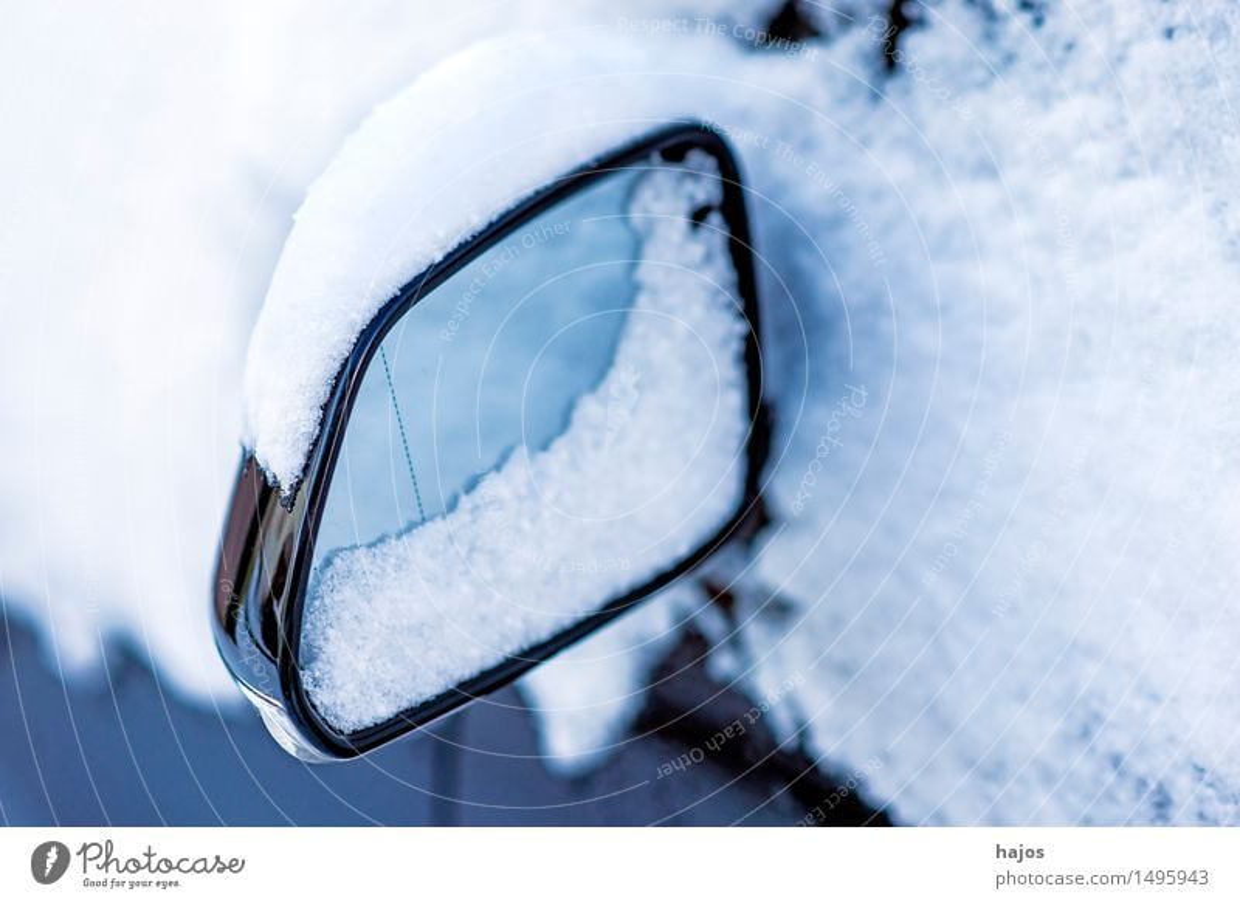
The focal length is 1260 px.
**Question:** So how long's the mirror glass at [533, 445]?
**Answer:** Approx. 19.0 centimetres.

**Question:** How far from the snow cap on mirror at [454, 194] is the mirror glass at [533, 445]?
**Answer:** Approx. 7.4 centimetres.

